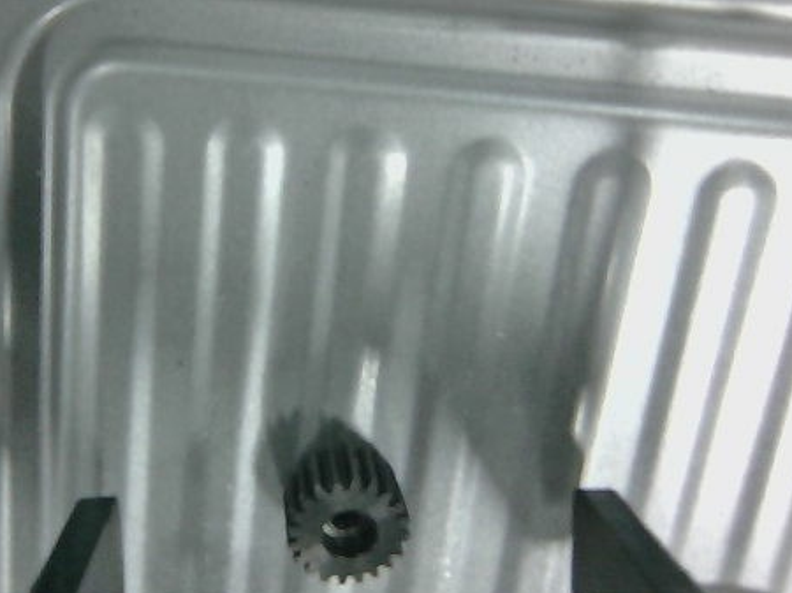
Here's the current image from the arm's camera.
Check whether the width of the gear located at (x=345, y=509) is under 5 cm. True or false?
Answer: true
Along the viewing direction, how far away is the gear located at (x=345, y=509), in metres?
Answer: The gear located at (x=345, y=509) sits about 0.141 m away.
